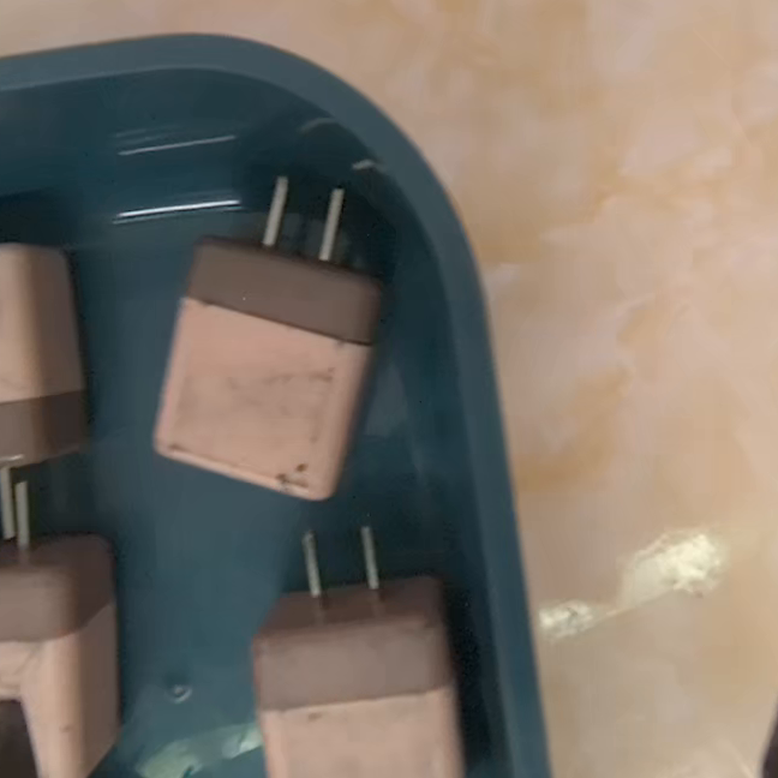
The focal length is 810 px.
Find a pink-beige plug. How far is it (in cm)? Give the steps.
Location: (275, 321)
Edge pixels: (179, 310), (372, 355)
Apparent span = sqrt((372 - 179)^2 + (355 - 310)^2) = 198 px
Physical span: about 4.2 cm
Depth = focal length * physical span / apparent span = 810 * 4.2 / 198 = 17.2 cm
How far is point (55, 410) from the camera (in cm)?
18.5
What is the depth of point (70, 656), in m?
0.176
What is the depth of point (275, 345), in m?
0.171
